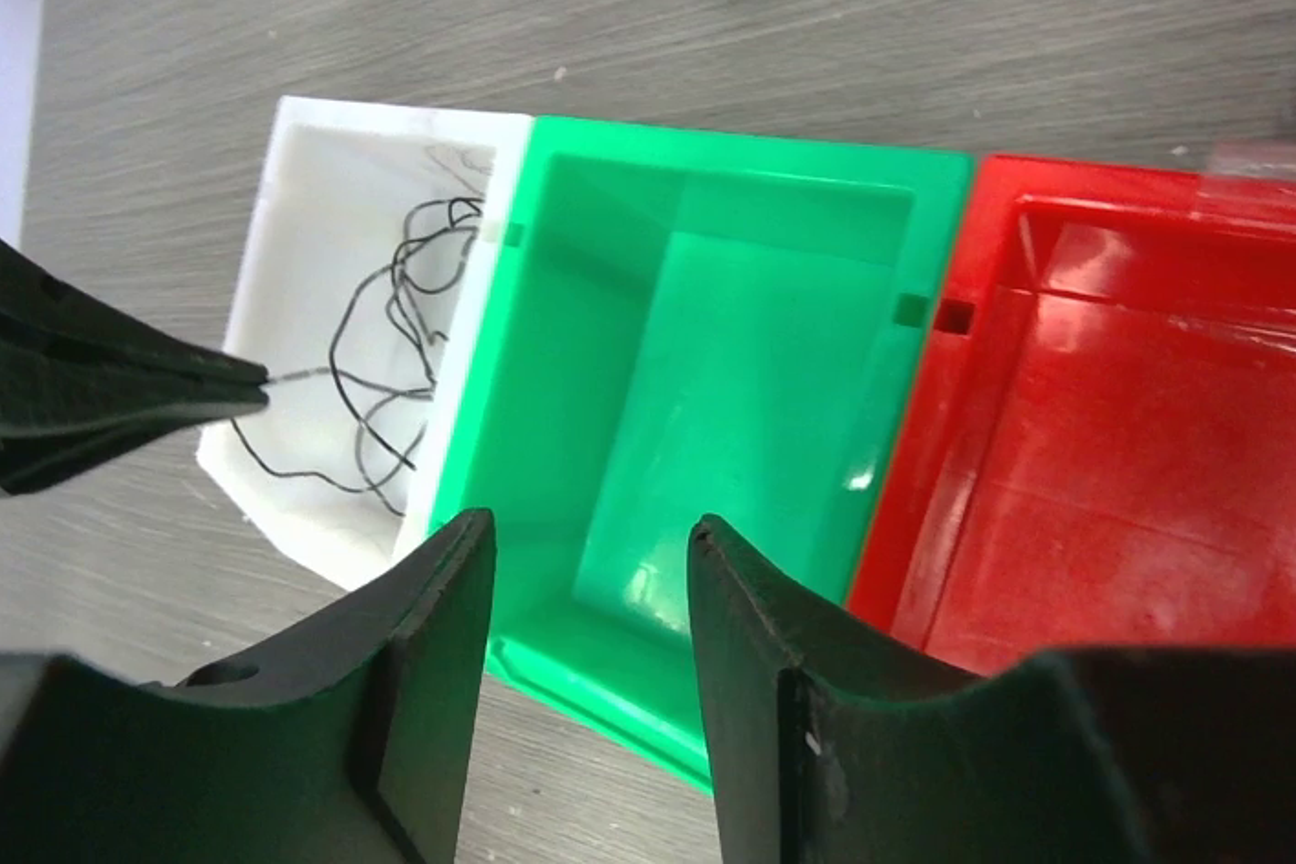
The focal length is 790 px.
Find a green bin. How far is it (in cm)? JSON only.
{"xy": [722, 260], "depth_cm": 27.6}
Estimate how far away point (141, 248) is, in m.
0.477
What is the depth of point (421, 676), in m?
0.088
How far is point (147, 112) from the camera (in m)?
0.485
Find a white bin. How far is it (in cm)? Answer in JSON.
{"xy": [367, 160], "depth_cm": 30.1}
